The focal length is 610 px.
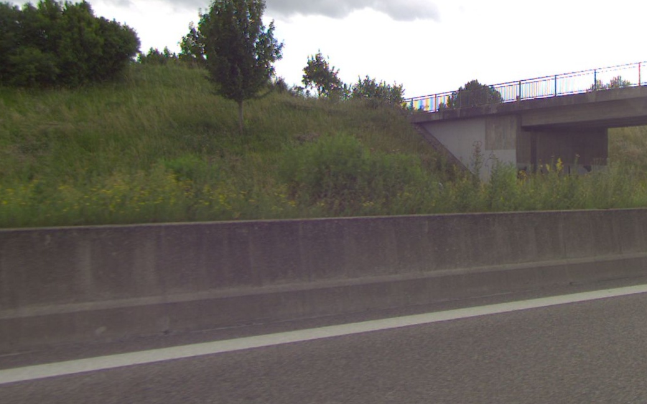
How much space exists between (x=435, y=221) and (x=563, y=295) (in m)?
1.65

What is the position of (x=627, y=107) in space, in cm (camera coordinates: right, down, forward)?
(1656, -494, 3182)

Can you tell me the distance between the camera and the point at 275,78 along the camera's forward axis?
45051 millimetres

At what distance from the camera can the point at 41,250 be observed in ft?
16.9

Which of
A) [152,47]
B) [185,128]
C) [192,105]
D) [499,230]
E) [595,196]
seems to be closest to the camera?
[499,230]

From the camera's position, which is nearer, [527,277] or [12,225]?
[12,225]

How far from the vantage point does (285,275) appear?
6.06 meters

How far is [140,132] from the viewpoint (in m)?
34.2

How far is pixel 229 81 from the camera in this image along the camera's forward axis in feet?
121

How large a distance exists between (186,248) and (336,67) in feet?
244

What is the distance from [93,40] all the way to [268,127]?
11713 mm

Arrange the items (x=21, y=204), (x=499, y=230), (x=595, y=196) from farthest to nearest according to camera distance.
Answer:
(x=595, y=196)
(x=499, y=230)
(x=21, y=204)

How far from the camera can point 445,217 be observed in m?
6.97

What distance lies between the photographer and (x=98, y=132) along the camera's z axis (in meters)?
33.0

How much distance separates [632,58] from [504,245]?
92.8 ft

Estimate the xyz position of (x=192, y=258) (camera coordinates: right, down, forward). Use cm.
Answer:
(-116, 48, 568)

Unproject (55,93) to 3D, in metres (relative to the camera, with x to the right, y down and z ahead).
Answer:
(-15.04, -5.95, 35.75)

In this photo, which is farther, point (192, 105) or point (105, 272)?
point (192, 105)

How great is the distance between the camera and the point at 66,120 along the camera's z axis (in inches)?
1300

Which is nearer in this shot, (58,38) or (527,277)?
(527,277)

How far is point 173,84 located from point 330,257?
37.0 metres

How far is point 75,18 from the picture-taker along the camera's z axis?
3834 cm

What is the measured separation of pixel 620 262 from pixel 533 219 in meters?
1.61
